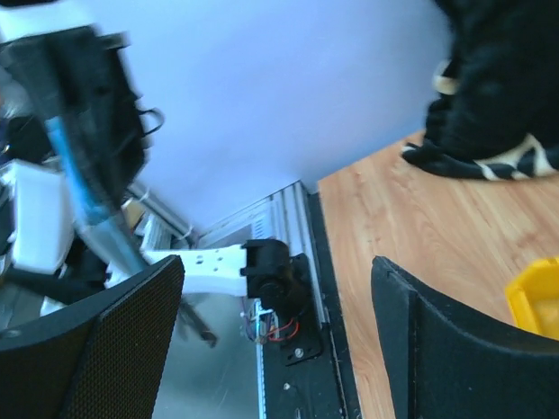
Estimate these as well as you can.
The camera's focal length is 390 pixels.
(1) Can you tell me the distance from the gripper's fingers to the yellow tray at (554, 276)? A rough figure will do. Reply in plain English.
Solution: It's 16 inches.
